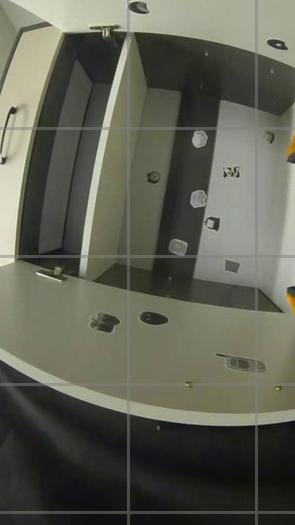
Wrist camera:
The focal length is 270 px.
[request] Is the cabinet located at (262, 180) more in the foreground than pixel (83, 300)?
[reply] no
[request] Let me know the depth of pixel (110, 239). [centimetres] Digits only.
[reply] 58.2
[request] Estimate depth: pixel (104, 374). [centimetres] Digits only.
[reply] 20.2
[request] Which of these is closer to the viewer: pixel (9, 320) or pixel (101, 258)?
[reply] pixel (9, 320)
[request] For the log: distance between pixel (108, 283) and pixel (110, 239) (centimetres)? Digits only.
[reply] 11.3
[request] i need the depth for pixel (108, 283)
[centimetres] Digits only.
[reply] 51.4
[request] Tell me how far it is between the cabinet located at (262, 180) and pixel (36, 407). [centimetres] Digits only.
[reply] 92.7
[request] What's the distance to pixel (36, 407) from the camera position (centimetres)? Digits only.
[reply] 61.8
